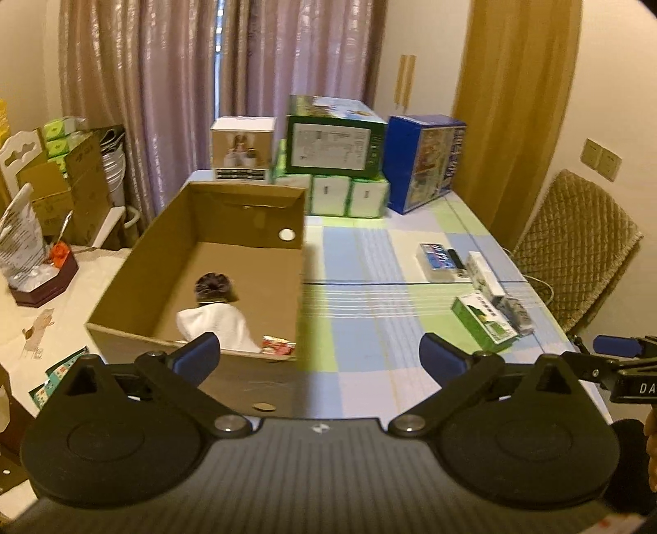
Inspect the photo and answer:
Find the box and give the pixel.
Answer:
[190,281]

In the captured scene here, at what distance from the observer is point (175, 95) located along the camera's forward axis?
135.1cm

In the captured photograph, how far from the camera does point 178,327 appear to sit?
40.6cm

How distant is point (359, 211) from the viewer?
691 millimetres

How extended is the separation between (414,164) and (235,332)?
1.719 feet

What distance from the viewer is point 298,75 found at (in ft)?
4.41

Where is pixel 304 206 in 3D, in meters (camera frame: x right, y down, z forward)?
(-0.028, -0.091, 0.511)

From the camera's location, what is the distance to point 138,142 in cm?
138.2

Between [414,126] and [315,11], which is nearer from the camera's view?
[414,126]

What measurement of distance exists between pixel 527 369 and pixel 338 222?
614 mm

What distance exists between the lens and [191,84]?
4.258 ft

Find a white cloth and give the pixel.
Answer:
(216,327)

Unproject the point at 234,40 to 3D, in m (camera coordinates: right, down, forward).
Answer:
(-0.426, -1.084, 1.178)

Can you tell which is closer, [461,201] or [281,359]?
[281,359]

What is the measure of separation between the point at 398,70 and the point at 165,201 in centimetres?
146.6

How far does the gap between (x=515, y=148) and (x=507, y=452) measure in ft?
3.72

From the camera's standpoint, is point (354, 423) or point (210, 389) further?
point (210, 389)

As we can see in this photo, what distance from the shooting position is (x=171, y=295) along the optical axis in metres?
0.45

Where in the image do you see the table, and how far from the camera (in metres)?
(361, 362), 0.401 metres

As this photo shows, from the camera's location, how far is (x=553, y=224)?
859 mm
